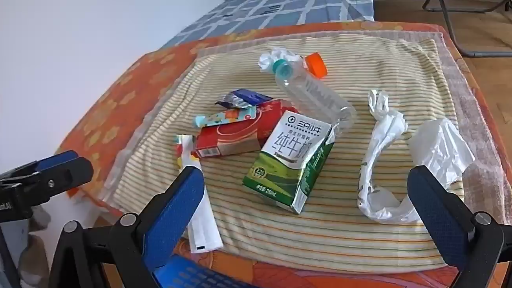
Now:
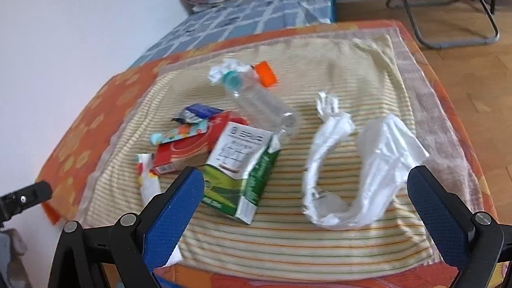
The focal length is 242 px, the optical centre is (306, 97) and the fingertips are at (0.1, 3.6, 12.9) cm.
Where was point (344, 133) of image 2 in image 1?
[399, 132]
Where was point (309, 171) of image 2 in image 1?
[367, 166]
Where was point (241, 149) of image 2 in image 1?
[298, 138]
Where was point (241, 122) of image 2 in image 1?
[296, 112]
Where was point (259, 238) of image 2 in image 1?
[308, 229]
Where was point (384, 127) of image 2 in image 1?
[440, 130]
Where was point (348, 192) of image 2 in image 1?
[399, 188]
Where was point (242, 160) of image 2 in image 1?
[299, 149]
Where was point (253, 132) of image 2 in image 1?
[311, 122]
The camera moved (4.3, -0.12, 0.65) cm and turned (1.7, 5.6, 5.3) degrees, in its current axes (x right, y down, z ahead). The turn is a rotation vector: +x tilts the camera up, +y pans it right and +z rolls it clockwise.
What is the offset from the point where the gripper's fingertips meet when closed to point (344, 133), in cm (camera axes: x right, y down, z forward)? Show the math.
In image 1: (399, 132)
Lens distortion: too large to triangulate
Estimated depth ~ 26.9 cm
Right of the camera ~ 4.4 cm
Down from the camera ~ 4.1 cm
From the fingertips = (right, down, depth) - fingertips = (4.4, 4.1, 26.9) - (0.1, 3.6, 12.9) = (4.3, 0.5, 14.0) cm
Would closing now pinch that exact spot? no
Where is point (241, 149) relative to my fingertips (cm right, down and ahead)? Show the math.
In image 1: (298, 138)
Lens distortion: too large to triangulate
Estimated depth ~ 26.2 cm
Right of the camera ~ -7.3 cm
Down from the camera ~ 5.8 cm
From the fingertips = (right, down, depth) - fingertips = (-7.3, 5.8, 26.2) - (0.1, 3.6, 12.9) = (-7.4, 2.2, 13.3) cm
Would closing now pinch that exact spot? no
